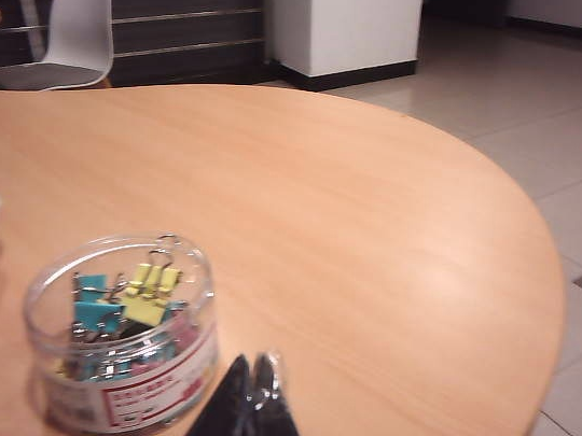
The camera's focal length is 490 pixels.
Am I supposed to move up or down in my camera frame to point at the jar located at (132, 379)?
down
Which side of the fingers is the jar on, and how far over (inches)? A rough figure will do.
3 to the left
